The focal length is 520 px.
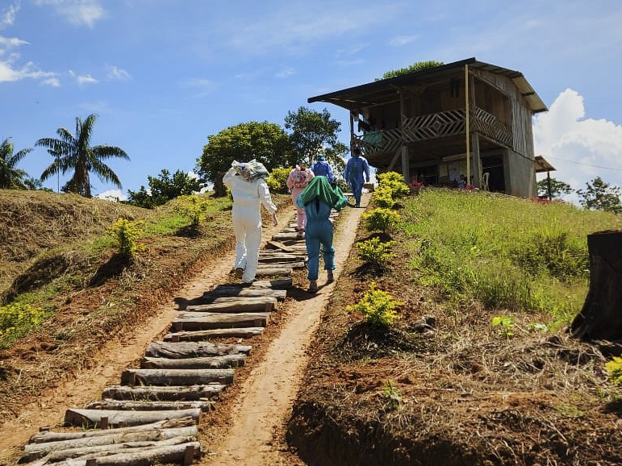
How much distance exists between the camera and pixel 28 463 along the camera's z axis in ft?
15.0

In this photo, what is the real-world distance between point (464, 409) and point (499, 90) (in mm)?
21492

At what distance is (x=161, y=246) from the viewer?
10.6m

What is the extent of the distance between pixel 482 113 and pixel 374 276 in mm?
15572

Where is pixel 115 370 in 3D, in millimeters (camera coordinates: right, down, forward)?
(-2434, 1717, 6571)

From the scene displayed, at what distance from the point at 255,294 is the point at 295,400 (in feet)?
10.3

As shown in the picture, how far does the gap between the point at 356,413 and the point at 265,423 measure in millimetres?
1134

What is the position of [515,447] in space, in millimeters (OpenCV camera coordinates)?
(1381, 1443, 3470)

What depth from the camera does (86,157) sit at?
27987 millimetres

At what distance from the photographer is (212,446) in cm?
481

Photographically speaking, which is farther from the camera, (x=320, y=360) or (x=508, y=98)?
(x=508, y=98)

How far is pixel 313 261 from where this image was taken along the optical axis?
8737mm

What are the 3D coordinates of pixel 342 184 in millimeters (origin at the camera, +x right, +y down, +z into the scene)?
(1517, -2344, 24967)

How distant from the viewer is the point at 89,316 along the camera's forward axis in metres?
7.62

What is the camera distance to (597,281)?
15.5ft

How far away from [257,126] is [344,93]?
9.78 meters

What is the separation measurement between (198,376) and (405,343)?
237cm

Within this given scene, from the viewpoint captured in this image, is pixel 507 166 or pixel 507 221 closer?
pixel 507 221

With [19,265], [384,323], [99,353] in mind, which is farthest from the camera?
[19,265]

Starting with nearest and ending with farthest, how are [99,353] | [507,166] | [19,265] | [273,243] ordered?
[99,353] → [273,243] → [19,265] → [507,166]

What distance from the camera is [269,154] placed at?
3113 cm

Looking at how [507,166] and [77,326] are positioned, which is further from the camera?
[507,166]

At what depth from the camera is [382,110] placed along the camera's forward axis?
26.4 meters
